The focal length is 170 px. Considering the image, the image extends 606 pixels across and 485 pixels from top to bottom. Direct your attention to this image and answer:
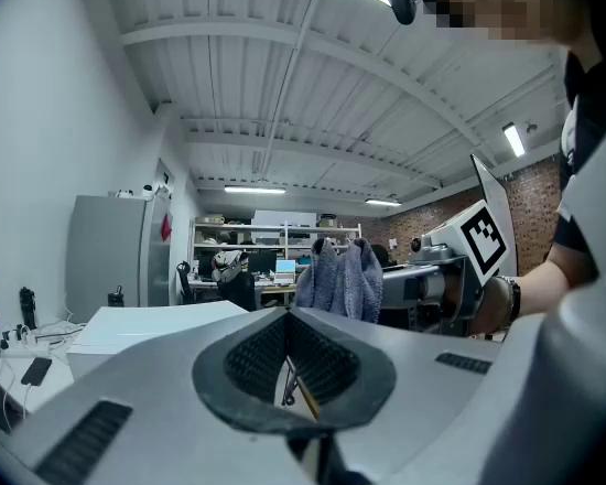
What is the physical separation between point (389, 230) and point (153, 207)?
5.38 m

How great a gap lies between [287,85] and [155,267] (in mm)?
1746

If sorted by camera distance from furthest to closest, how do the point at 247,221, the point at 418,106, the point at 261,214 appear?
the point at 247,221 > the point at 261,214 > the point at 418,106

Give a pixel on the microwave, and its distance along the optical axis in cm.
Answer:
[153,327], 28.9 cm

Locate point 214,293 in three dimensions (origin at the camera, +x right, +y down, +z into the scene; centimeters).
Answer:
(-160.5, 97.5, 276.8)

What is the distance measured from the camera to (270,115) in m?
1.69

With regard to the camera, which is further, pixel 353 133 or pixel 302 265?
pixel 302 265

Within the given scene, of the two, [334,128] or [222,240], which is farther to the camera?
[222,240]

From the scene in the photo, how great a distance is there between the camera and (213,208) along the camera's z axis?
3.69 metres

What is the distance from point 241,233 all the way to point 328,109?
9.380 ft

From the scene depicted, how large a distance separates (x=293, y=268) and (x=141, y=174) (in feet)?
8.21

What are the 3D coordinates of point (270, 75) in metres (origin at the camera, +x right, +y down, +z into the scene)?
(-0.275, -1.625, 1.149)

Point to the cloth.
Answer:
(343, 280)

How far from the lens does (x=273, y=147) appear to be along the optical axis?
2.11 m

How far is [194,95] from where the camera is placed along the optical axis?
118.1 cm

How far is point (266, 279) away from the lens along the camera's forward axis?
287.3 cm

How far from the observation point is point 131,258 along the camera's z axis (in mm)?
608

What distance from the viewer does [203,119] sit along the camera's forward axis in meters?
1.52

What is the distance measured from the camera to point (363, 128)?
6.423 feet
